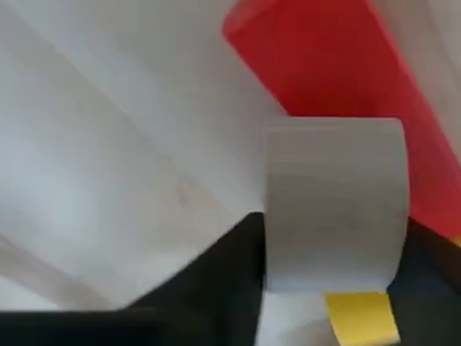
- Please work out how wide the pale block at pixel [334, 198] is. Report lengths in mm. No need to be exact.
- 30 mm
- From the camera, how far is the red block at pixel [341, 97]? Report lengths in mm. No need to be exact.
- 102 mm
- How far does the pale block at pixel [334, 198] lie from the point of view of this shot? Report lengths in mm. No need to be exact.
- 87 mm
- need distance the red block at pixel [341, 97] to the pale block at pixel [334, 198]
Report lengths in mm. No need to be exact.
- 28 mm
